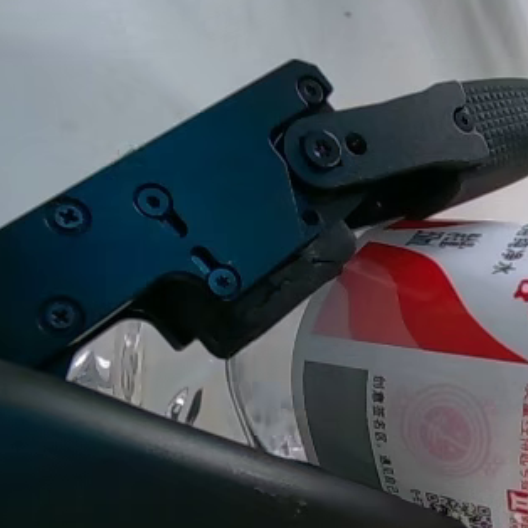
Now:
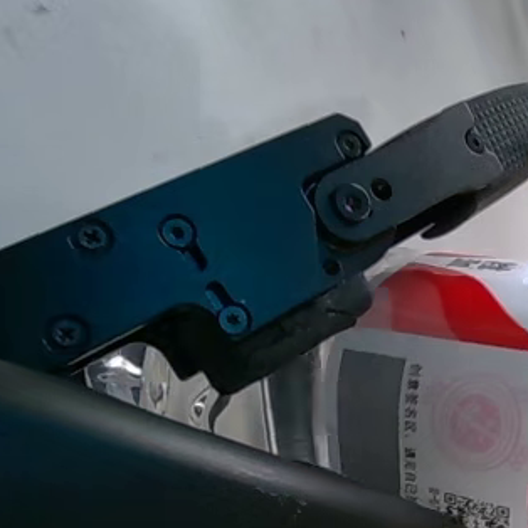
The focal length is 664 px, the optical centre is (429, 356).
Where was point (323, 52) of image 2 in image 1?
[256, 34]
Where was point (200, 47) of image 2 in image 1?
[116, 23]
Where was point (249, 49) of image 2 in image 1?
[172, 27]
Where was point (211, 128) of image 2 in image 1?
[131, 103]
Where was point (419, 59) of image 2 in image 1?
[366, 45]
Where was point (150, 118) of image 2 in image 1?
[61, 90]
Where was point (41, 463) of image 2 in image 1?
on the gripper
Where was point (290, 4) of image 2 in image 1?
out of view
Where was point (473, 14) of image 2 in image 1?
[424, 2]
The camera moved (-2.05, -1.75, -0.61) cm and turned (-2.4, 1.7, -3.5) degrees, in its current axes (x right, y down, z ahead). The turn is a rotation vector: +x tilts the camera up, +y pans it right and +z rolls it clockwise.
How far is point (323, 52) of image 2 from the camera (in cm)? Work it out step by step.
Match in image 1: (256, 34)
Lens distortion: small
Without the rotation = (256, 34) rotated by (2.4, -1.7, 3.5) degrees = (252, -15)
Parallax in x = 252 - 323 = -71 px
Pixels from centre = 252 - 429 = -177 px
Depth = (focal length × move right - pixels from centre × move ahead) / parallax = (664 × (-2.05) - (-177) × (-0.61)) / (-71) = (-1361.2 - 107.97) / (-71) = -1469.17 / (-71) = 20.7 cm
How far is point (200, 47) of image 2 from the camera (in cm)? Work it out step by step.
Match in image 1: (116, 23)
Lens distortion: small
Without the rotation = (116, 23) rotated by (2.4, -1.7, 3.5) degrees = (107, -38)
Parallax in x = 107 - 200 = -93 px
Pixels from centre = 107 - 429 = -322 px
Depth = (focal length × move right - pixels from centre × move ahead) / parallax = (664 × (-2.05) - (-322) × (-0.61)) / (-93) = (-1361.2 - 196.42) / (-93) = -1557.62 / (-93) = 16.7 cm
